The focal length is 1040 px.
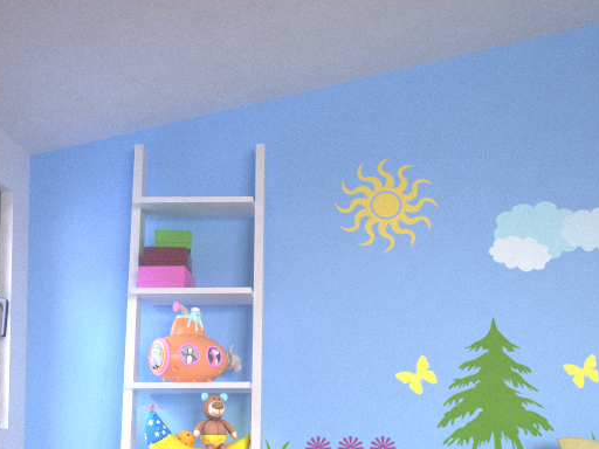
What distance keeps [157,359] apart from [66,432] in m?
0.47

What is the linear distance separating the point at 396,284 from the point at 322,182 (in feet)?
1.27

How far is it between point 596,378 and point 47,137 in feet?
5.87

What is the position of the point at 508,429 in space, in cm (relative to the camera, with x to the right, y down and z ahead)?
(63, 61, 303)

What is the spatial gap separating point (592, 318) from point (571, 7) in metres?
0.92

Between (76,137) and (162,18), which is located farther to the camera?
(76,137)

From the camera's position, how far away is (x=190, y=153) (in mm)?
3263

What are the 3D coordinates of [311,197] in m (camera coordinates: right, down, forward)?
(0.04, -0.08, 3.22)

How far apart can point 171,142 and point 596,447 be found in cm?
157

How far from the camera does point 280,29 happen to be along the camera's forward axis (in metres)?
2.81

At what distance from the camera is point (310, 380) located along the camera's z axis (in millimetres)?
3094

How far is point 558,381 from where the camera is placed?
3.06 metres

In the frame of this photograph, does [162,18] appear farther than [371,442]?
No

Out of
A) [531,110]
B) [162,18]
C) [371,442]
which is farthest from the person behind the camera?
[531,110]

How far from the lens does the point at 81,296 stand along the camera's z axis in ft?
10.4

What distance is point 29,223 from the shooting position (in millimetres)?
3237

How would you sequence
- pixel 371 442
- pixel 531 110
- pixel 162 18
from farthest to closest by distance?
1. pixel 531 110
2. pixel 371 442
3. pixel 162 18

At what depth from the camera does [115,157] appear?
3.27 meters

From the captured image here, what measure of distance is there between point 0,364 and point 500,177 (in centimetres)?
159

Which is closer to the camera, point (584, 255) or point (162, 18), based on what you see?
point (162, 18)

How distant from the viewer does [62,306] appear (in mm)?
3176

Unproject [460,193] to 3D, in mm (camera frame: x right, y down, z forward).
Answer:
(493, -94, 3199)

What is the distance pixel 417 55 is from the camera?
3.21 m
